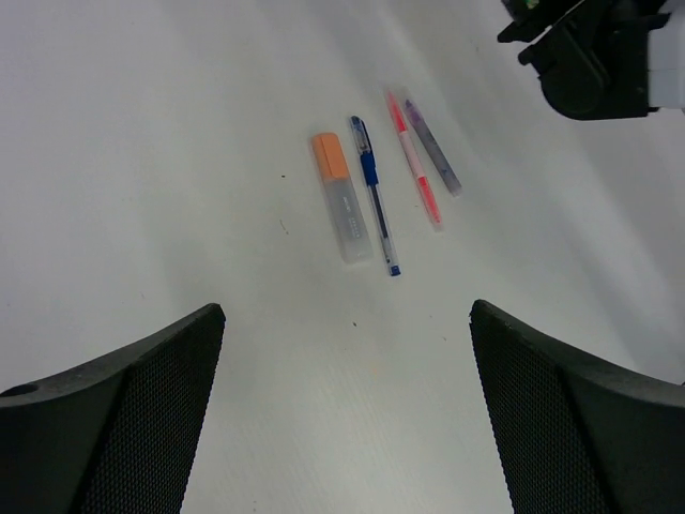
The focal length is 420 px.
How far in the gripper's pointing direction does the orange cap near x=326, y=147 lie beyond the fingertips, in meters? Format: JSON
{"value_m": 0.220}
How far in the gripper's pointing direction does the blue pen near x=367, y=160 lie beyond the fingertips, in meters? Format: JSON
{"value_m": 0.229}
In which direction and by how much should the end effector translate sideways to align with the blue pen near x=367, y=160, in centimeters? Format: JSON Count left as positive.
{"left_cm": -1.9}
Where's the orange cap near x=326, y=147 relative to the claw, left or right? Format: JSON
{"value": "left"}
